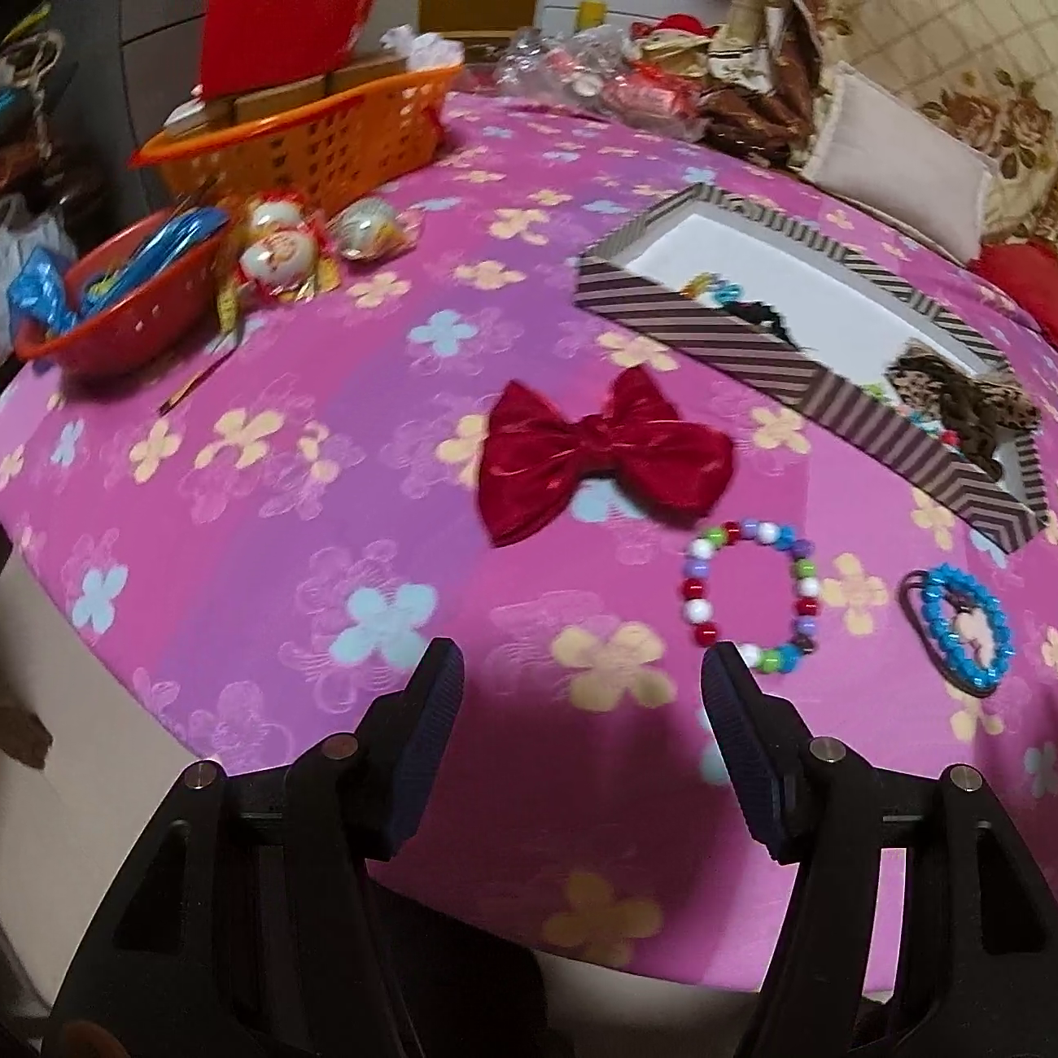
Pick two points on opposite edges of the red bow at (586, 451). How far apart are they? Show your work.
Actual size ≈ 10.2 cm
Edge pixels: (480, 467), (720, 432)
Size in the image = √((720 - 480)² + (467 - 432)²) = 243 px
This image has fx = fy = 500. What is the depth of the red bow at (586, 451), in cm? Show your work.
Distance = focal length · actual size / size in the image = 500 · 10.2 / 243 = 21.0 cm
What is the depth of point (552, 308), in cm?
28.1
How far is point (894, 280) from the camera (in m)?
0.337
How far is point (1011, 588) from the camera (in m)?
0.222
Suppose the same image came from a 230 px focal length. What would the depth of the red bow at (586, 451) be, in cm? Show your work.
Distance = focal length · actual size / size in the image = 230 · 10.2 / 243 = 9.7 cm
